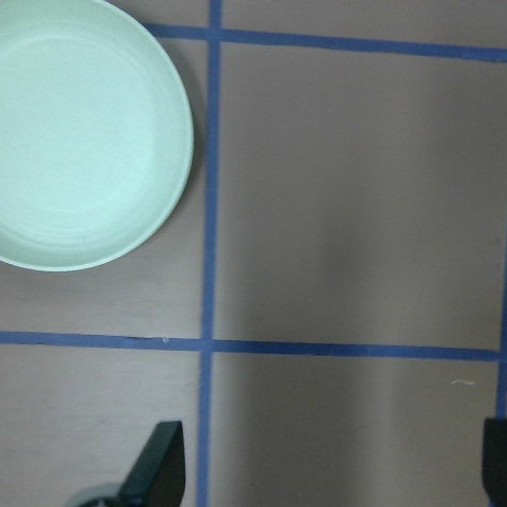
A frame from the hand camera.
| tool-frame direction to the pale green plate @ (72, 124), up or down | up |
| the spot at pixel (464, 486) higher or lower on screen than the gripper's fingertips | lower |
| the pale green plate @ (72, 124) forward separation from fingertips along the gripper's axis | 22.4 cm |
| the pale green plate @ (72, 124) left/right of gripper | left |
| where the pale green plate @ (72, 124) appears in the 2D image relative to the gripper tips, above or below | above |
